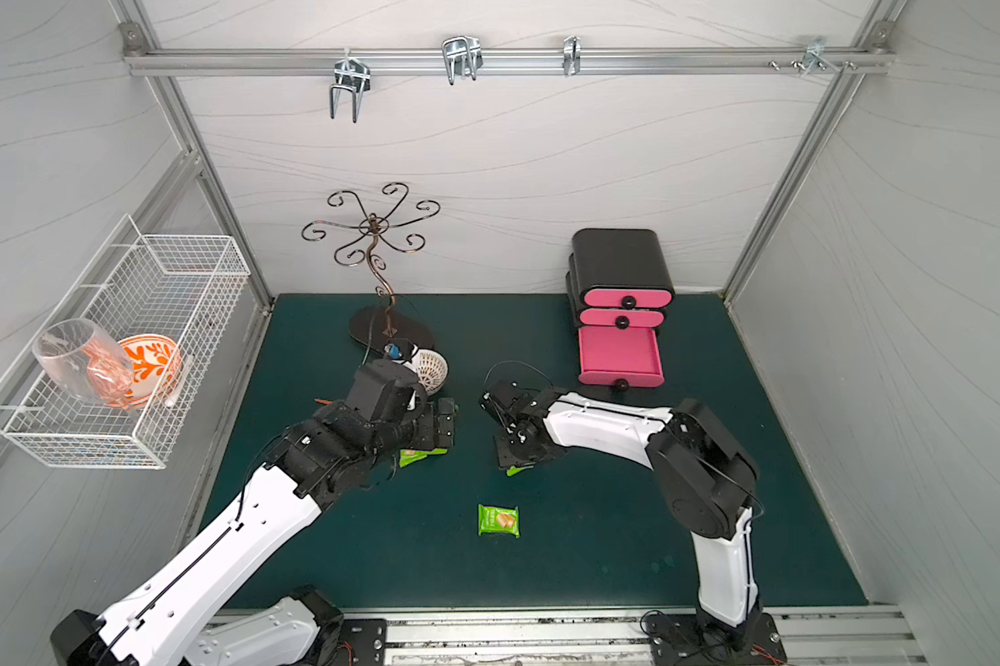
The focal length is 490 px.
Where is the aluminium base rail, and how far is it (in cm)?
(423, 640), 76.4 cm
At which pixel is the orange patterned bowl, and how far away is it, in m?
(134, 371), 0.678 m
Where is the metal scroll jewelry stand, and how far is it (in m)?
(370, 328), 1.149 m
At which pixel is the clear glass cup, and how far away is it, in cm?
(70, 351), 49.3 cm
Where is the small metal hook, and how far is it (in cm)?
(571, 61), 79.9 cm
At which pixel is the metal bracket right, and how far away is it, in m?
(814, 54), 0.784 m
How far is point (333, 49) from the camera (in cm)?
80.6
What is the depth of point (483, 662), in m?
0.742
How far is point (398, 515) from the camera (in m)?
0.886
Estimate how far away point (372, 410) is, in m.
0.523
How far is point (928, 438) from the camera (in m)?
0.731
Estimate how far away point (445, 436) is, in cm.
66.0
